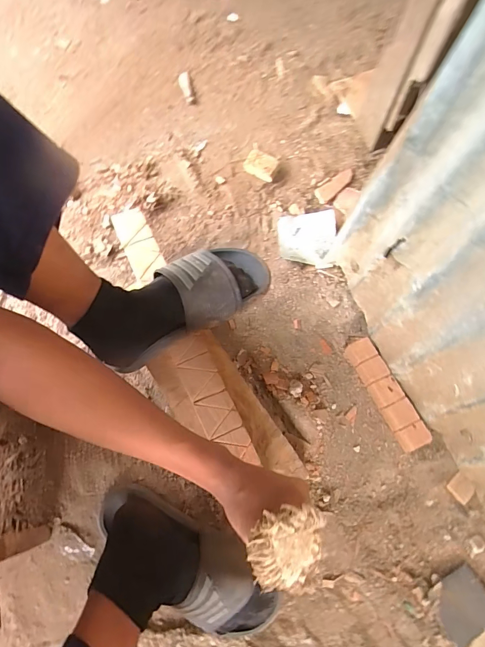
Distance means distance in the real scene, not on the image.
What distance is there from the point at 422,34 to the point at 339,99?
0.278m

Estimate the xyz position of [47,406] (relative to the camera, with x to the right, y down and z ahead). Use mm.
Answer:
(-161, 68, 292)

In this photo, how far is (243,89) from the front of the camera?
86.8 cm

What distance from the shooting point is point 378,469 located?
55.5 centimetres

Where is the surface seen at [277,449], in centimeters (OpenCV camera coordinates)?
(4.9, 17.9, 50.6)

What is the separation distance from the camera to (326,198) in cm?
76.1

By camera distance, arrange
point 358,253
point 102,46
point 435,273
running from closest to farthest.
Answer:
1. point 435,273
2. point 358,253
3. point 102,46

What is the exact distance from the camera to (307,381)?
59.9 cm

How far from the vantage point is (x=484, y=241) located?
0.395 metres

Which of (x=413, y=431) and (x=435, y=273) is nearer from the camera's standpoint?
(x=435, y=273)

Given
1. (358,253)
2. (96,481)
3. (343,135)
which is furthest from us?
(343,135)

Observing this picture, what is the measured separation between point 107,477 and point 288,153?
736 mm

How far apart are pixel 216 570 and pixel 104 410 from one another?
0.274 m

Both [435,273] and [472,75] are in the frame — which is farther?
[435,273]

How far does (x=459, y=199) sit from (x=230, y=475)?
396 millimetres

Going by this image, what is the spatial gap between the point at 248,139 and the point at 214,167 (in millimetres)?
114

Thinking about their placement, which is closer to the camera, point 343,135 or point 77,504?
point 77,504

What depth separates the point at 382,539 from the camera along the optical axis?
1.706ft

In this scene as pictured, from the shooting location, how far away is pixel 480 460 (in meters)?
0.507

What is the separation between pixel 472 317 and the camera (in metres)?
0.434

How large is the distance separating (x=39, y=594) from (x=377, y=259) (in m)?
0.668

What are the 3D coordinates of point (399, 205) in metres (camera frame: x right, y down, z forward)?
(0.223, -0.167, 0.511)

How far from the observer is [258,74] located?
87.6 centimetres
